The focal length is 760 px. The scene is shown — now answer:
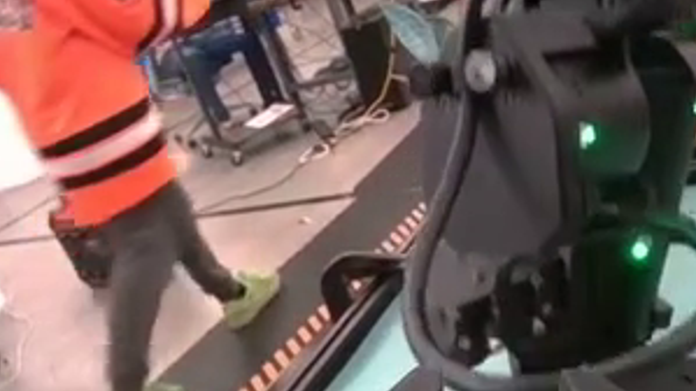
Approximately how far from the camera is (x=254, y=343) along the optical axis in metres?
2.416

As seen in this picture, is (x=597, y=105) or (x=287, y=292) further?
(x=287, y=292)

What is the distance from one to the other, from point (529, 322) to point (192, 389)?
216.8 cm

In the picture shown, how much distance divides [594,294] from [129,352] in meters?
1.994

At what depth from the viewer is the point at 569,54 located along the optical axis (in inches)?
9.48

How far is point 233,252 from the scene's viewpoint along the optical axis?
321.4cm

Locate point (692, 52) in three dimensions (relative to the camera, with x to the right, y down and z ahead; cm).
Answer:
(12.6, -5.2, 26.8)

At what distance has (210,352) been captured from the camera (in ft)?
8.147

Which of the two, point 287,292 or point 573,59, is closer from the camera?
point 573,59

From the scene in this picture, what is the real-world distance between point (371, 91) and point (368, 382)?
12.988ft

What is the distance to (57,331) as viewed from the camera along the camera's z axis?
311.7 cm

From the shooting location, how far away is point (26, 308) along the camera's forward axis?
348.9 centimetres

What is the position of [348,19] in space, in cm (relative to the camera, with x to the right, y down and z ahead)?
(1.7, -101.2, 453.3)

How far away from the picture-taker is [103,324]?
9.918ft

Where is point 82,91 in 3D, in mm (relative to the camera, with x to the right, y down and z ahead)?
(-602, -232, 1843)

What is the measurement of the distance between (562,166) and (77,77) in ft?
5.792

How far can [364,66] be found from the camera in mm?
4412

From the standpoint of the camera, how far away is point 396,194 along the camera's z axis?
313.9cm

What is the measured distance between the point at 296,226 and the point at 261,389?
1.141m

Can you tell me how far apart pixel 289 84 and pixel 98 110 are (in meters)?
2.752
